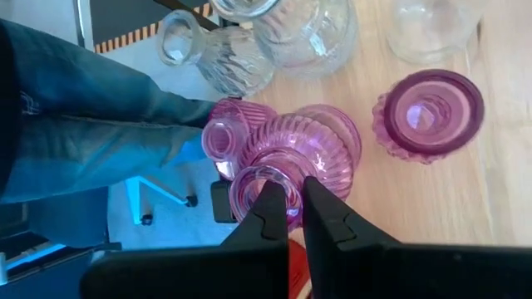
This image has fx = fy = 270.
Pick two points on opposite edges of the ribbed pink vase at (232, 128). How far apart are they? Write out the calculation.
Real size ~ 5.9 cm
Opposite edges: (212, 159), (251, 102)
Size in the image = sqrt((251 - 212)**2 + (159 - 102)**2) = 69 px
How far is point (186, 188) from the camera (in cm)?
145.6
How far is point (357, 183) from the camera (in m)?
0.238
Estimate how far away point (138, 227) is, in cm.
163.0
